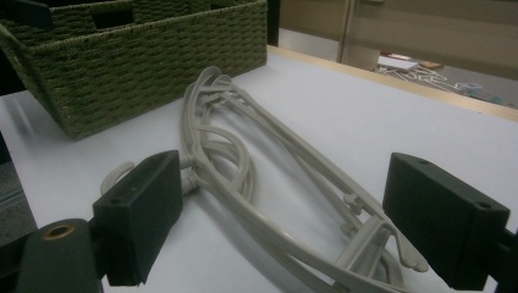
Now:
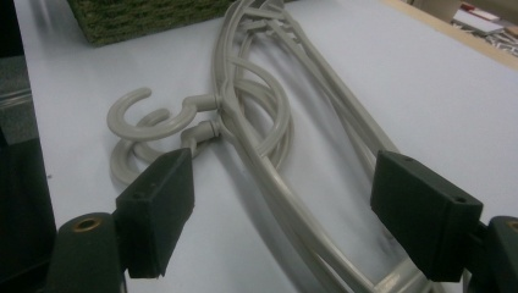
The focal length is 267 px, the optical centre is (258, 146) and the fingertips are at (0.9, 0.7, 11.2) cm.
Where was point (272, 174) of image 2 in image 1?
[245, 206]
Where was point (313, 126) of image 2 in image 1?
[272, 165]
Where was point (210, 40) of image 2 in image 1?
[176, 117]
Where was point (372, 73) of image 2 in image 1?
[312, 116]
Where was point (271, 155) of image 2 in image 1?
[241, 191]
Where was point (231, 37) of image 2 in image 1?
[193, 110]
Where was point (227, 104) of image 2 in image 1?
[199, 159]
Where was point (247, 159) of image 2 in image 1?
[222, 198]
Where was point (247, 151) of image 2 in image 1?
[221, 192]
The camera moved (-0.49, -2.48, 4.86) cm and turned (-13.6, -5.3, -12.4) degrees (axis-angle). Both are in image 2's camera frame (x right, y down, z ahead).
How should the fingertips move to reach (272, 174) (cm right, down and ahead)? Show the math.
Match in image 1: (245, 206)
Lens distortion: small
With the camera's turn undone = (245, 206) rotated by (13.6, 5.3, 12.4) degrees = (264, 141)
Parallax in y = 141 - 174 = -33 px
Pixels from centre = 141 - 146 = -5 px
Depth = (focal length * move down - pixels from centre * move ahead) / parallax = (267 * (-2.48) - (-5) * 4.86) / (-33) = (-662.16 - (-24.3)) / (-33) = -637.86 / (-33) = 19.3 cm
Right of the camera = (x - centre x) * depth / focal length = (272 - 258) * 19.3 / 267 = 1.0 cm
Down from the camera = (y - centre y) * depth / focal length = (174 - 146) * 19.3 / 267 = 2.0 cm
From the fingertips = (right, down, depth) - fingertips = (1.0, 2.0, 19.3) - (0.9, 0.7, 11.2) = (0.1, 1.3, 8.1) cm
Would the fingertips close on that exact spot? no
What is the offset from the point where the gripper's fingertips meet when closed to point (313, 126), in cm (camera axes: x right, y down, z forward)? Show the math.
Match in image 1: (272, 165)
Lens distortion: small
With the camera's turn undone = (272, 165) rotated by (13.6, 5.3, 12.4) degrees = (300, 107)
Parallax in y = 107 - 126 = -19 px
Pixels from centre = 107 - 146 = -39 px
Depth = (focal length * move down - pixels from centre * move ahead) / parallax = (267 * (-2.48) - (-39) * 4.86) / (-19) = (-662.16 - (-189.54)) / (-19) = -472.62 / (-19) = 24.9 cm
Right of the camera = (x - centre x) * depth / focal length = (313 - 258) * 24.9 / 267 = 5.1 cm
Down from the camera = (y - centre y) * depth / focal length = (126 - 146) * 24.9 / 267 = -1.9 cm
From the fingertips = (right, down, depth) - fingertips = (5.1, -1.9, 24.9) - (0.9, 0.7, 11.2) = (4.2, -2.6, 13.7) cm
Would the fingertips close on that exact spot? no
